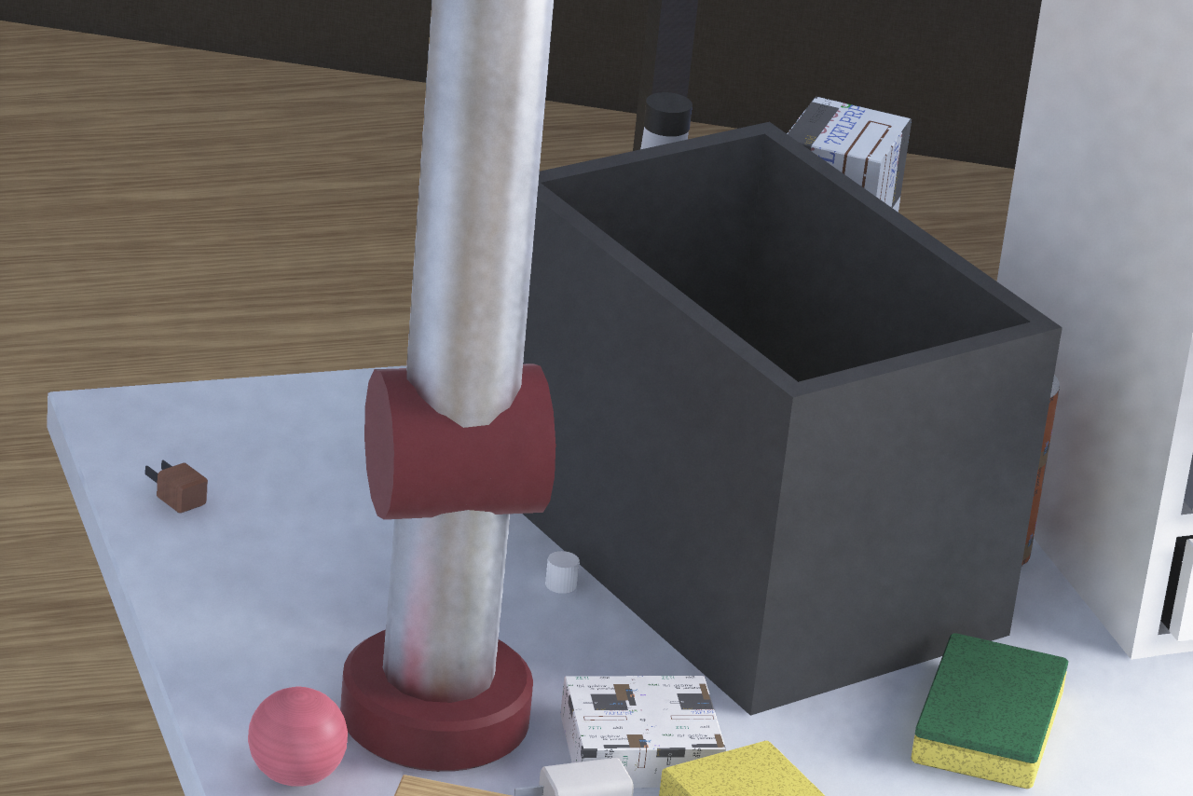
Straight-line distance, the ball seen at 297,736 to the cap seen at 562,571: 0.29 m.
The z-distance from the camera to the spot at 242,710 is 2.36 m.
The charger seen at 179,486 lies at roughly 2.53 m from the camera.
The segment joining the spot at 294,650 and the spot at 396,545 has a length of 0.16 m.
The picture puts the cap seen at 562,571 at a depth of 2.49 m.
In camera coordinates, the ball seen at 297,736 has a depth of 2.26 m.
